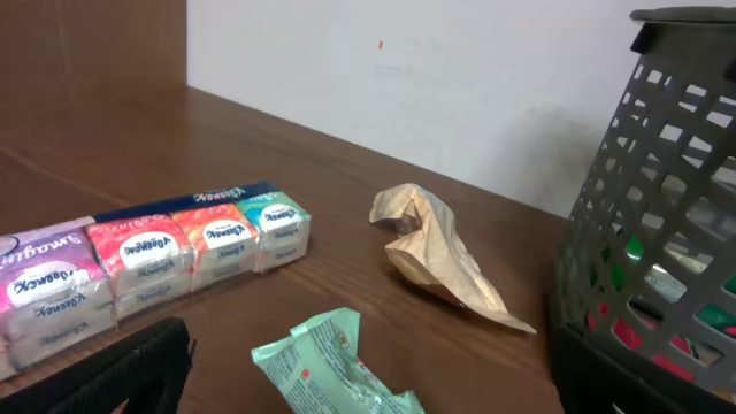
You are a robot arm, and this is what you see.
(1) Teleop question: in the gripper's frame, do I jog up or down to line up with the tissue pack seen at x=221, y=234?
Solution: down
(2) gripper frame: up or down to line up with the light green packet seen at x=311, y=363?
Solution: down
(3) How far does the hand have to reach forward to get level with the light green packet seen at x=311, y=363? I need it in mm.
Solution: 97
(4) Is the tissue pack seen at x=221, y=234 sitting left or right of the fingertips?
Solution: left
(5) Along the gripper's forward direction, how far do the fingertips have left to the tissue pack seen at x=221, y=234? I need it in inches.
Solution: 7.3
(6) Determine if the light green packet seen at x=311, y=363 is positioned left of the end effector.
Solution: Yes
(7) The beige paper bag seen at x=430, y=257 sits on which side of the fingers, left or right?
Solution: right
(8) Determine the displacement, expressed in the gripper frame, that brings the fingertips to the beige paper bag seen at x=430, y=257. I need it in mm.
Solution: right 55 / down 119 / forward 217
